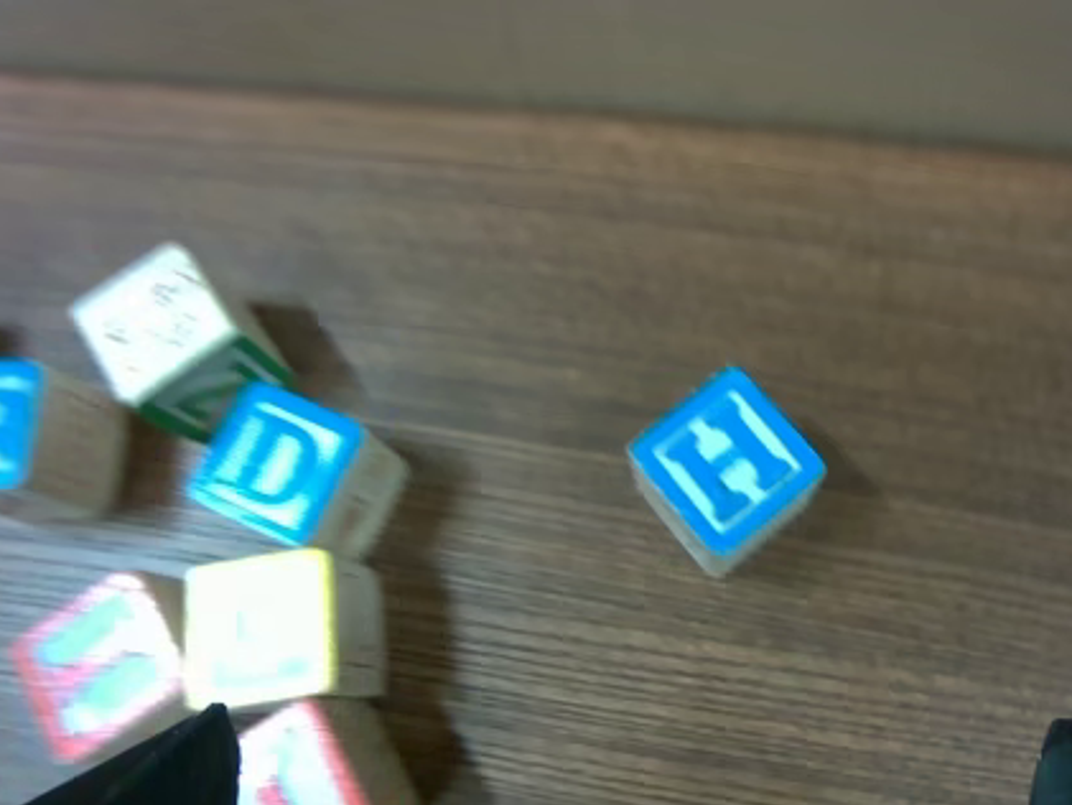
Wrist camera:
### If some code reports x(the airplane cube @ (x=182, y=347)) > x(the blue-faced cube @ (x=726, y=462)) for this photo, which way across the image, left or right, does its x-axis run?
left

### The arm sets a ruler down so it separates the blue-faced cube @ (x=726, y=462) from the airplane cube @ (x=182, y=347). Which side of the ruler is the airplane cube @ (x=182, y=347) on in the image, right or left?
left

